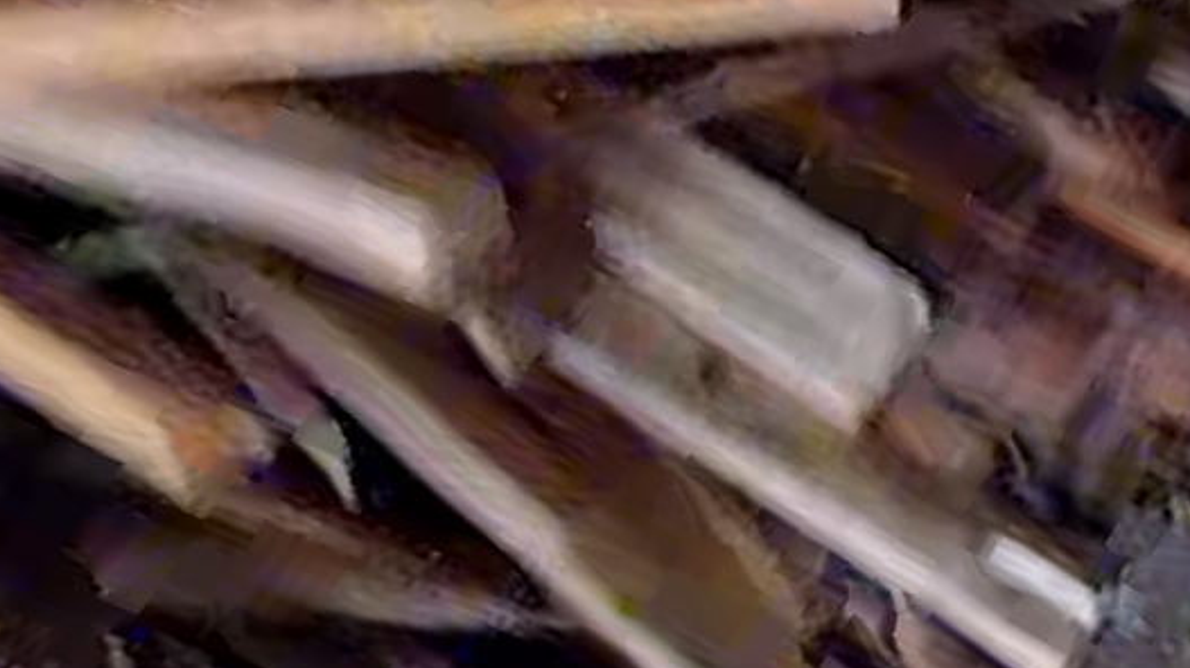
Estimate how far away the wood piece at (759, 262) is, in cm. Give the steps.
Edges: (588, 160), (903, 370)
Actual size ≈ 6.1 cm
Apparent size = sqrt((903 - 588)^2 + (370 - 160)^2) = 379 px
Focal length ≈ 1720 px
Depth = focal length * actual size / apparent size = 1720 * 6.1 / 379 = 27.7 cm
